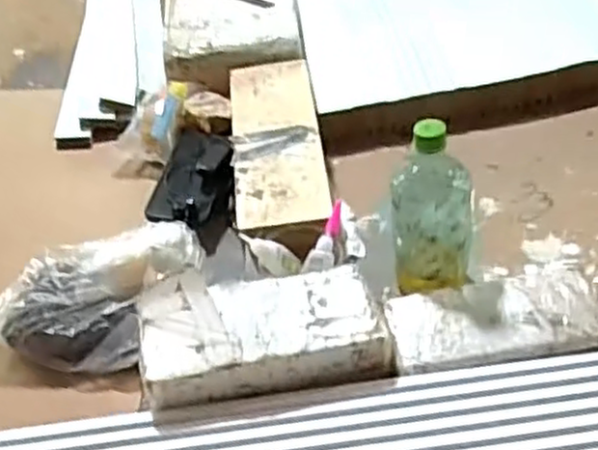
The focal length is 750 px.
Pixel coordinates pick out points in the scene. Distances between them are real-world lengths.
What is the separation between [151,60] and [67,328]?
58.8 cm

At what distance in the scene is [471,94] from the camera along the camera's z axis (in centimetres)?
107.1

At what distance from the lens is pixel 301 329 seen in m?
0.688

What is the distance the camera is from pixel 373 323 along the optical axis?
689 millimetres

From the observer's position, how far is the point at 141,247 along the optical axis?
0.833 m

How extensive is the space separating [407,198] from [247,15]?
55.7 centimetres

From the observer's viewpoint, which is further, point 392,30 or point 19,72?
point 19,72

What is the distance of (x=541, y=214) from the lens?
933 millimetres

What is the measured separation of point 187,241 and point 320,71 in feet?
1.249

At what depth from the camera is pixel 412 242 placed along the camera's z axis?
2.533 ft

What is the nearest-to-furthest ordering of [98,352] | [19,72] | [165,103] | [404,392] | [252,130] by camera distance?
1. [404,392]
2. [98,352]
3. [252,130]
4. [165,103]
5. [19,72]

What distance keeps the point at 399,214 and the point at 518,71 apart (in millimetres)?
420

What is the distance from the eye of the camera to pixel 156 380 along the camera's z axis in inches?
26.07

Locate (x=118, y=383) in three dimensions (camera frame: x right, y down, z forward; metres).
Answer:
(-0.192, 0.169, 0.787)

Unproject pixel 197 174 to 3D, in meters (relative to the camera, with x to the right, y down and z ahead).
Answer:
(-0.131, -0.064, 0.983)

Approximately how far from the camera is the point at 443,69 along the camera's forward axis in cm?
110.2

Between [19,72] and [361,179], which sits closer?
[361,179]

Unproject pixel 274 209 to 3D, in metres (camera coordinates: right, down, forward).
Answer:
(-0.028, -0.017, 0.871)

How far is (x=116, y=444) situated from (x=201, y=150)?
18.43 inches

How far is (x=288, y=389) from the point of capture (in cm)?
67.7

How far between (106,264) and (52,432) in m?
0.210

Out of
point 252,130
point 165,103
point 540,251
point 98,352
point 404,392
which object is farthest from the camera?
point 165,103

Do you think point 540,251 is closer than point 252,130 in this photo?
Yes
